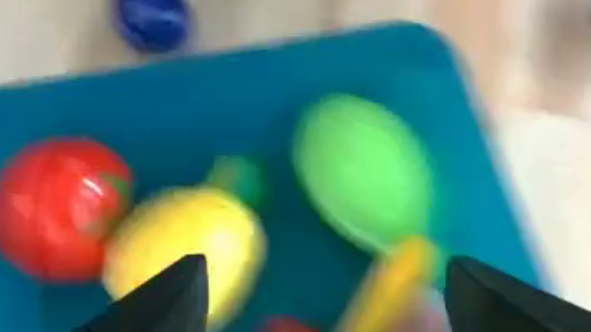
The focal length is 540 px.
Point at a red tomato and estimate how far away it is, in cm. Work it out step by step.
Pixel: (63, 185)
Endpoints: (28, 274), (84, 139)
Span in the image = sqrt((84 - 28)**2 + (274 - 139)**2) = 146 px
Actual span ~ 5.2 cm
Depth = focal length * actual span / span in the image = 540 * 5.2 / 146 = 19.2 cm
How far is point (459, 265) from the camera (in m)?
0.103
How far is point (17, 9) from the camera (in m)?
0.278
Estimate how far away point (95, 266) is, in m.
0.197
